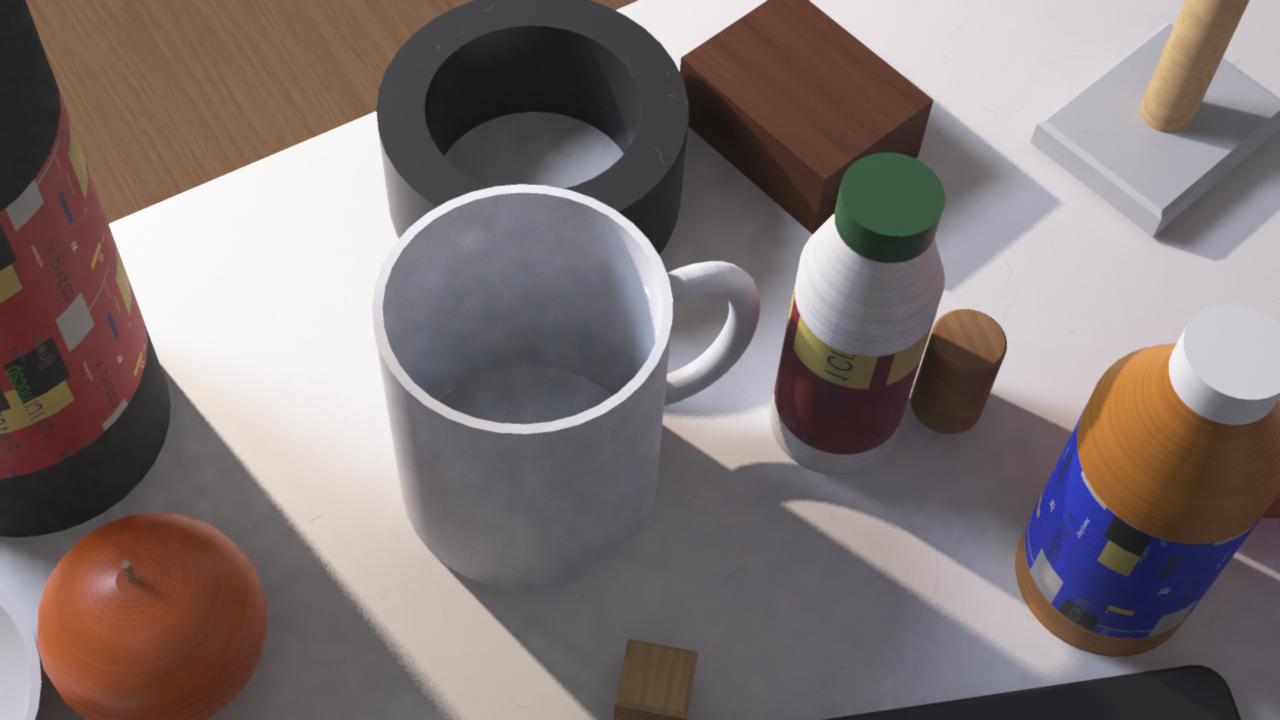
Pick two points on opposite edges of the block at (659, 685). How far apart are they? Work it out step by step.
True size ≈ 2.1 cm
Edge pixels: (620, 679), (690, 691)
Size in pixels = √((690 − 620)² + (691 − 679)²) = 71 px
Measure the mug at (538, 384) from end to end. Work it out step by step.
True size ≈ 10.3 cm
Edge pixels: (374, 289), (658, 454)
Size in pixels = √((658 − 374)² + (454 − 289)²) = 328 px
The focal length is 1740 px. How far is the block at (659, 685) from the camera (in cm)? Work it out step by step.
Distance from the camera = focal length × true size ÷ size in pixels = 1740 × 2.1 ÷ 71 = 51.5 cm
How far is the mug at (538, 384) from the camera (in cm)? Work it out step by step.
Distance from the camera = focal length × true size ÷ size in pixels = 1740 × 10.3 ÷ 328 = 54.6 cm
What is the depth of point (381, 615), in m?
0.558
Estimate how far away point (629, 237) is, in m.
0.518
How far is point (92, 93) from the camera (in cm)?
188.2
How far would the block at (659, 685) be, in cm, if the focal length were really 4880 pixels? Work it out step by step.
Distance from the camera = focal length × true size ÷ size in pixels = 4880 × 2.1 ÷ 71 = 144.3 cm
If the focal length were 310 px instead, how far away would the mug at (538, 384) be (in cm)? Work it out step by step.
Distance from the camera = focal length × true size ÷ size in pixels = 310 × 10.3 ÷ 328 = 9.7 cm
